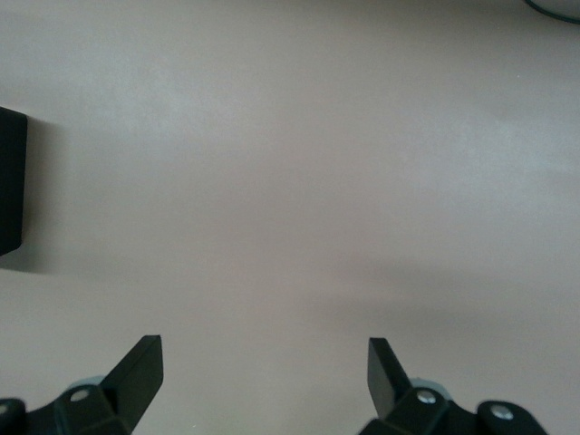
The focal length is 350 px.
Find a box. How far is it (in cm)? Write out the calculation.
Pixel: (11, 181)
Edges: (14, 111), (14, 249)
Size in the image = 249 - 111 = 138 px
True size ≈ 21.8 cm
Distance from the camera = focal length × true size / size in the image = 350 × 21.8 / 138 = 55.3 cm
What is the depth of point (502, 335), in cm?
60.6
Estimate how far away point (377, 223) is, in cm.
58.0
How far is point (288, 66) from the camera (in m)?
0.55
